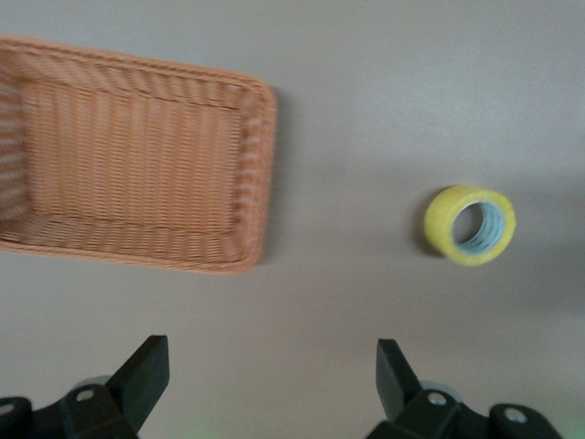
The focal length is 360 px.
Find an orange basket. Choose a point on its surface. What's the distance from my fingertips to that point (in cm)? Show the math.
Where the fingertips would meet: at (273, 357), depth ≈ 16.4 cm
Orange basket: at (260, 175), depth ≈ 42.8 cm
Forward = object depth - fingertip depth = 42.8 - 16.4 = 26.4 cm
Right of the fingertips ≈ -3.1 cm
Down from the fingertips ≈ -12.0 cm
Total distance = √(forward² + right² + down²) = √(26.4² + (-3.1)² + (-12.0)²) = 29.2 cm
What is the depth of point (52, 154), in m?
0.459
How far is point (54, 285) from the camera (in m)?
0.505
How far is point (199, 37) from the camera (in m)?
0.439
